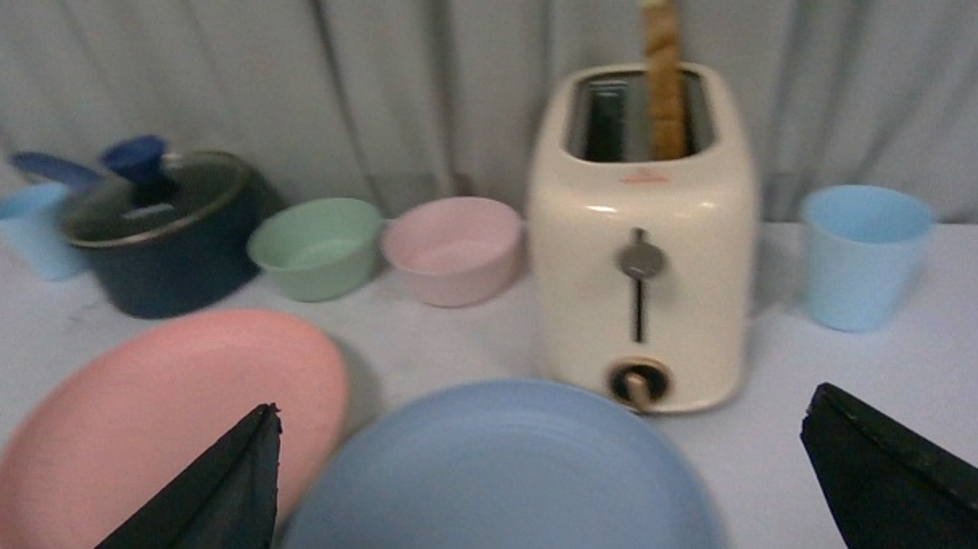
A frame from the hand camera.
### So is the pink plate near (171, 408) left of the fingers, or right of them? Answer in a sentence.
To bring the tool in line with the pink plate near (171, 408), nudge it left.

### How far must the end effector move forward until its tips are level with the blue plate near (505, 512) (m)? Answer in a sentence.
The gripper's remaining advance to be level with the blue plate near (505, 512) is 0.170 m.

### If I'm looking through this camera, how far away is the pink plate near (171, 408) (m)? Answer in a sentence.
From the lens, the pink plate near (171, 408) is about 0.475 m away.

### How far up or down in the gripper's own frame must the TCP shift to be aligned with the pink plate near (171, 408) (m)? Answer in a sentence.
The up/down move of the end effector in its own frame that lines it up with the pink plate near (171, 408) is 0.261 m down.

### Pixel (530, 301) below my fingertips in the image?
No.

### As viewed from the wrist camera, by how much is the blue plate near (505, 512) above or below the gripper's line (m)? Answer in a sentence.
In the end effector frame, the vertical misalignment between the approach axis and the blue plate near (505, 512) is 0.238 m down.

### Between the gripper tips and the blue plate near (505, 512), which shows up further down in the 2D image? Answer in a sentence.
The blue plate near (505, 512) is further down in the 2D image.

